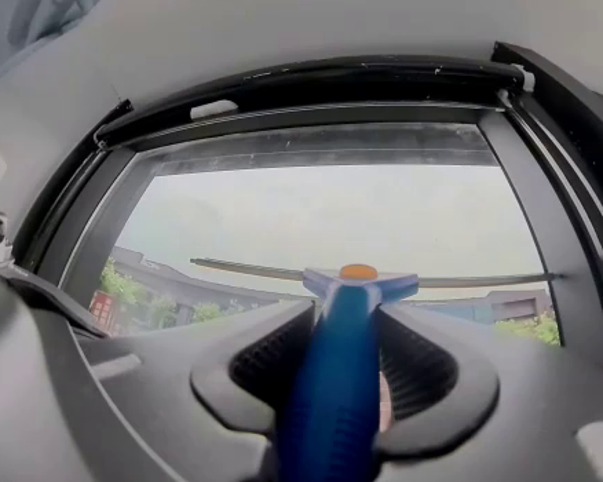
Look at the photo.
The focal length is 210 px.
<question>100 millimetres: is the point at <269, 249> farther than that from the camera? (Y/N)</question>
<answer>Y</answer>
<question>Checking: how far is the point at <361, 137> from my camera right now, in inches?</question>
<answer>Roughly 10.6 inches</answer>
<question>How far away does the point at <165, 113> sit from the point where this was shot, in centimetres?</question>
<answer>Roughly 28.1 centimetres</answer>
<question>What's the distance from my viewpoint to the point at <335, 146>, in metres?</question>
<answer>Roughly 0.277 metres</answer>
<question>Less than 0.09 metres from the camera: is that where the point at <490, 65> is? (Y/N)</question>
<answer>N</answer>
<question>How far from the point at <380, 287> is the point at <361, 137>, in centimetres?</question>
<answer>Roughly 24.2 centimetres</answer>
